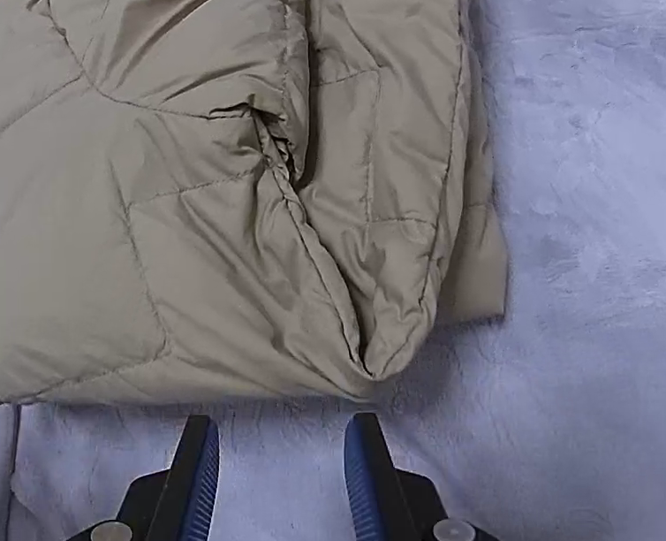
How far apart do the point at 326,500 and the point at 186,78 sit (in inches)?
7.26

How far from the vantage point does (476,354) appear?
0.219m

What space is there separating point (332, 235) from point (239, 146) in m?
0.041

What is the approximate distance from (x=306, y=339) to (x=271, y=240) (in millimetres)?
33

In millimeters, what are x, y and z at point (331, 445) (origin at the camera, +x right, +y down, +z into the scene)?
(0, 77, 233)

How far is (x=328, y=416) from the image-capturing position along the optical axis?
237mm

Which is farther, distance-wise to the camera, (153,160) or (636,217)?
(636,217)

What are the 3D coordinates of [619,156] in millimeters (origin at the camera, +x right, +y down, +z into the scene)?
(131, -53, 220)

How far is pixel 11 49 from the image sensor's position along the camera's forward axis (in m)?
0.224

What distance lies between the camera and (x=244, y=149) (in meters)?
0.168

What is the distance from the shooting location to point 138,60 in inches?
7.52

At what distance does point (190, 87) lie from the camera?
0.178m

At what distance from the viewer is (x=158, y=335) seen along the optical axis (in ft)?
0.556

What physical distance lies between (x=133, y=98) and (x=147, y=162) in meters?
0.029

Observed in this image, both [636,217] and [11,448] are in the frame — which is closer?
[636,217]

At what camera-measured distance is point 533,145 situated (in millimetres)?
233

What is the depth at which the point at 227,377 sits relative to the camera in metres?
0.167

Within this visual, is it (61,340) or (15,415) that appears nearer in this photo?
(61,340)

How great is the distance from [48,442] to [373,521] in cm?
28.4

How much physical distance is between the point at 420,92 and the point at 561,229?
0.092 metres

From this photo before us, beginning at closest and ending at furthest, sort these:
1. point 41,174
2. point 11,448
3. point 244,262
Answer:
1. point 244,262
2. point 41,174
3. point 11,448

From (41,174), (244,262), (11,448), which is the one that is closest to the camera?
(244,262)

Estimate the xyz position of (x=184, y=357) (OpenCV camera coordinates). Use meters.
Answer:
(-0.047, 0.028, 0.168)
